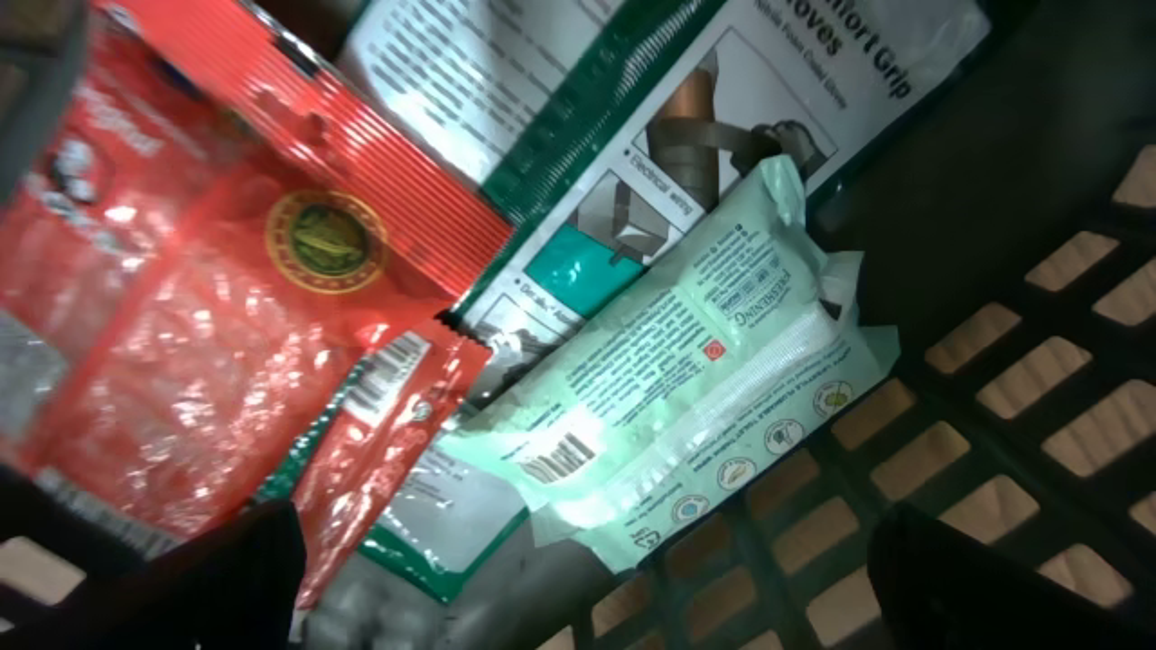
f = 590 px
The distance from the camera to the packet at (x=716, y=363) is 17.0 centimetres.
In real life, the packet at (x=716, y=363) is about 13.1 centimetres long.
